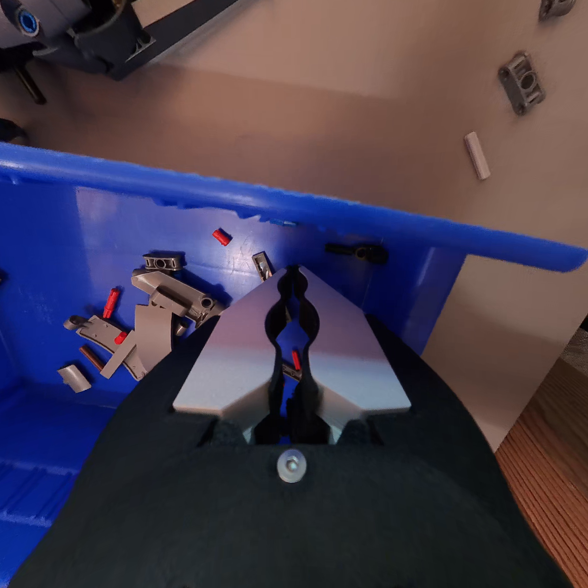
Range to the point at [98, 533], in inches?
1.6 in.
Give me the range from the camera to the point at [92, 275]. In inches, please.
6.4 in.
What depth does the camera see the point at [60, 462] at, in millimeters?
175 mm.
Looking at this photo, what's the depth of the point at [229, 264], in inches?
6.1 in.
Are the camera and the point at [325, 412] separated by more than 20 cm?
No.
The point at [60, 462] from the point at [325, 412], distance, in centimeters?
22.1 cm.
